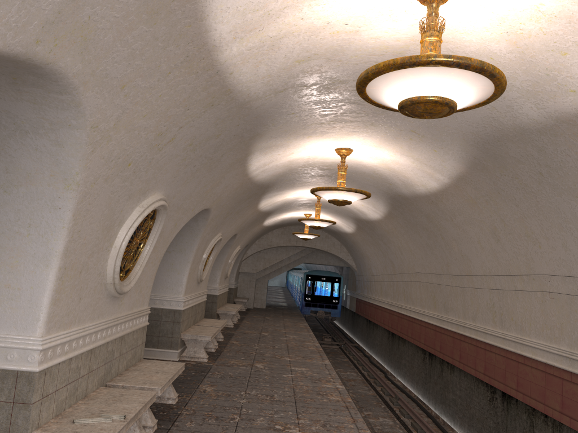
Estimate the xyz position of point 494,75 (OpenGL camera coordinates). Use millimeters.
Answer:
(1284, 883, -3125)

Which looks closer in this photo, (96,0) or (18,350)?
(96,0)

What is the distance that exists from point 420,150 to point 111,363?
199 inches

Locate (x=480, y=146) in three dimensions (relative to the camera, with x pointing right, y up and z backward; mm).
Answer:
(2372, 870, -6196)

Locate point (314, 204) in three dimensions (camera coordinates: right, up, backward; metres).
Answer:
(0.77, 0.37, -15.31)

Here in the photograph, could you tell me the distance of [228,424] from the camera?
607 cm

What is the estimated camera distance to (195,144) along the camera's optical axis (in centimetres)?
535

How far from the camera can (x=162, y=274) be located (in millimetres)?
9875

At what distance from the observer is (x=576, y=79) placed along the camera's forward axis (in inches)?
163

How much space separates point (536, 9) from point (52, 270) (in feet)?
13.5

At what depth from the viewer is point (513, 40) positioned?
4037mm

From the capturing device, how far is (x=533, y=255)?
6942mm

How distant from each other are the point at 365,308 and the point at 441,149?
14.6 metres

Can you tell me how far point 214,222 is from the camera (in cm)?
1001

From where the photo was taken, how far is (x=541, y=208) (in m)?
6.20

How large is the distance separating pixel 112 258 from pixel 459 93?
3605mm

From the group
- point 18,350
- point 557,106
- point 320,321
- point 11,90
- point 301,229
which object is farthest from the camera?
point 320,321

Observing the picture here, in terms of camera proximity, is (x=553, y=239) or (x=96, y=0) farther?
(x=553, y=239)

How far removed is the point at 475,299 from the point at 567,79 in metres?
5.94

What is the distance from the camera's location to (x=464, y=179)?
738 cm

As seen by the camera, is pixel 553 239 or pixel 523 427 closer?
pixel 553 239

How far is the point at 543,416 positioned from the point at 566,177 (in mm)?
3674

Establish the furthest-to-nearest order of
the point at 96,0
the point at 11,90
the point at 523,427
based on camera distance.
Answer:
the point at 523,427 > the point at 11,90 > the point at 96,0
